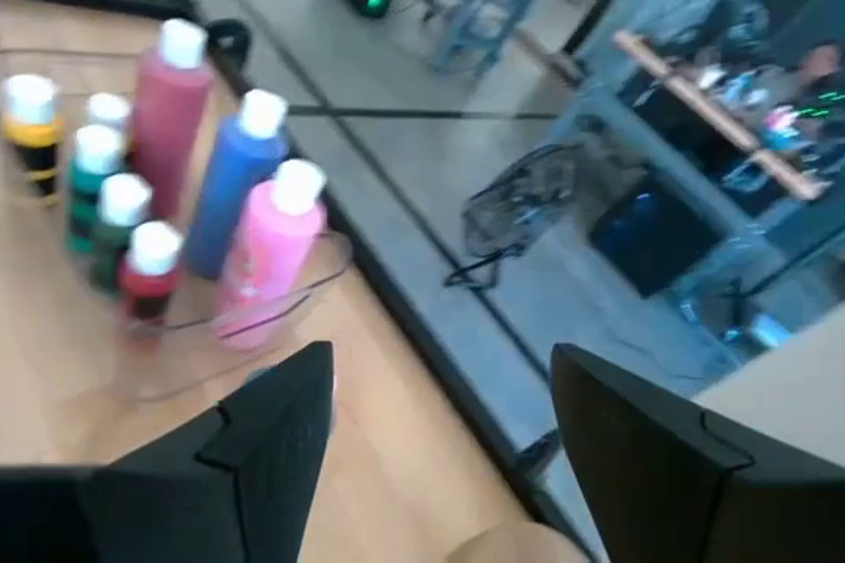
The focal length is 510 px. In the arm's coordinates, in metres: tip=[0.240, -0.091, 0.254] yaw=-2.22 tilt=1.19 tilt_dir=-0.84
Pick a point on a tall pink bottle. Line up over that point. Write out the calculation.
Tall pink bottle: pixel (174, 72)
Going straight down, the gripper lands: below the image
Offset right in the image ≈ -0.129 m
Offset up in the image ≈ 0.294 m
Image right, in the arm's axes = (cos(yaw), sin(yaw)) = (cos(-2.22), sin(-2.22)) = (-0.605, -0.797)
Image up, in the arm's axes = (-sin(yaw), cos(yaw)) = (0.797, -0.605)
Move = offset right · image right + offset up · image up = -0.129 · (-0.605, -0.797) + 0.294 · (0.797, -0.605) = (0.312, -0.075) m
Target = tip + move = (0.240, -0.091) + (0.312, -0.075) = (0.552, -0.166) m
Distance to move = √(0.312² + (-0.075)²) = 0.321 m
Lined up before the move (within 0.02 m)? 0.321 ≥ 0.02, so no
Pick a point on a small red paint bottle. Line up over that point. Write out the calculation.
Small red paint bottle: pixel (149, 272)
Going straight down, the gripper lands: below the image
Offset right in the image ≈ -0.095 m
Offset up in the image ≈ 0.161 m
Image right, in the arm's axes = (cos(yaw), sin(yaw)) = (cos(-2.22), sin(-2.22)) = (-0.605, -0.797)
Image up, in the arm's axes = (-sin(yaw), cos(yaw)) = (0.797, -0.605)
Move = offset right · image right + offset up · image up = -0.095 · (-0.605, -0.797) + 0.161 · (0.797, -0.605) = (0.186, -0.022) m
Target = tip + move = (0.240, -0.091) + (0.186, -0.022) = (0.426, -0.113) m
Distance to move = √(0.186² + (-0.022)²) = 0.187 m
Lined up before the move (within 0.02 m)? 0.187 ≥ 0.02, so no
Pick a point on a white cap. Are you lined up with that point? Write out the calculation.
White cap: pixel (185, 36)
Going straight down, the gripper lands: below the image
Offset right in the image ≈ -0.128 m
Offset up in the image ≈ 0.302 m
Image right, in the arm's axes = (cos(yaw), sin(yaw)) = (cos(-2.22), sin(-2.22)) = (-0.605, -0.797)
Image up, in the arm's axes = (-sin(yaw), cos(yaw)) = (0.797, -0.605)
Move = offset right · image right + offset up · image up = -0.128 · (-0.605, -0.797) + 0.302 · (0.797, -0.605) = (0.318, -0.081) m
Target = tip + move = (0.240, -0.091) + (0.318, -0.081) = (0.558, -0.172) m
Distance to move = √(0.318² + (-0.081)²) = 0.328 m
Lined up (within 0.02 m)? 0.328 ≥ 0.02, so no
